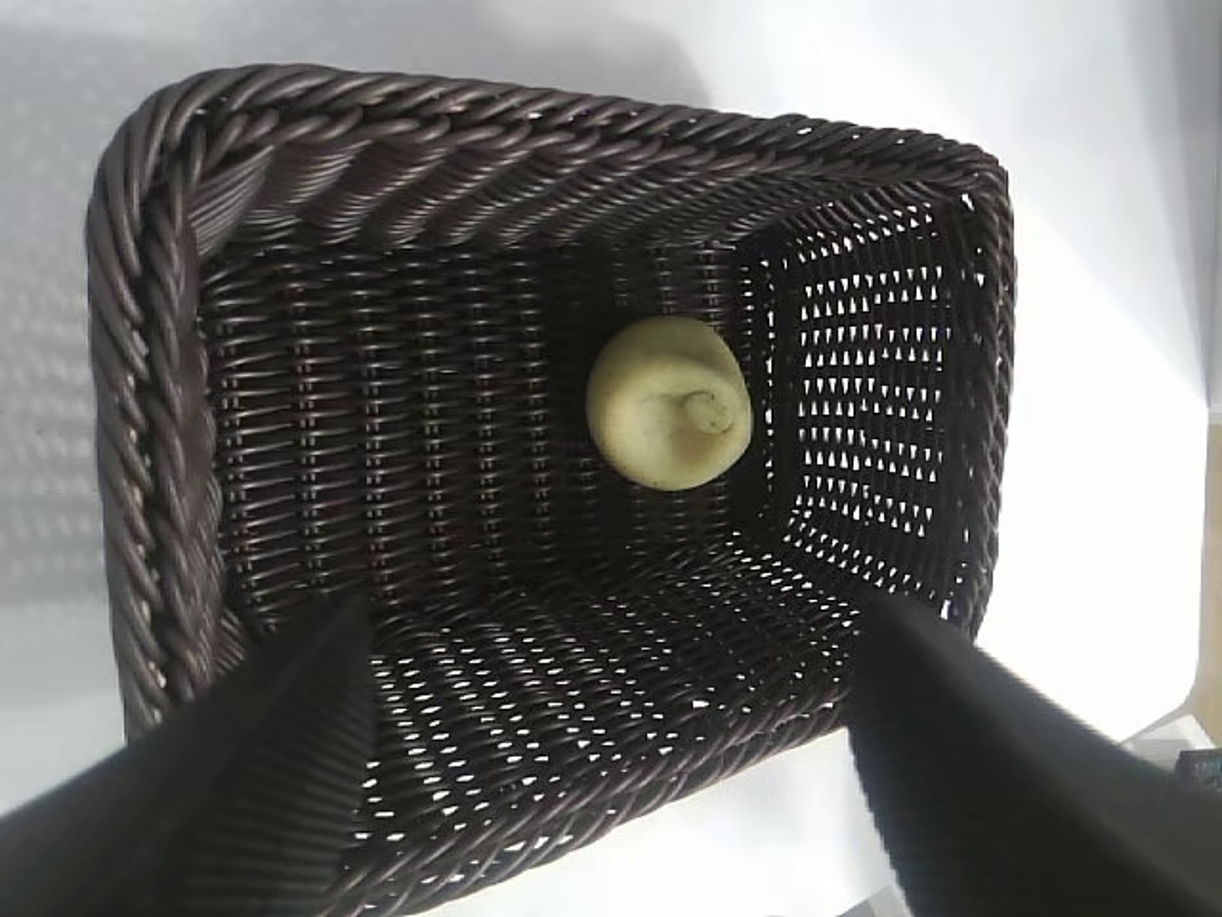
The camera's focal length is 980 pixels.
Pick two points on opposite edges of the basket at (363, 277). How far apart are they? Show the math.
Actual span: about 18.1 cm
Edges: (549, 90), (549, 858)
Span in the image = 858 - 90 = 768 px
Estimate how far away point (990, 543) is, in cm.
33.5
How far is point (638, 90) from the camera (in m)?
0.359
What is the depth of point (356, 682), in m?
0.109
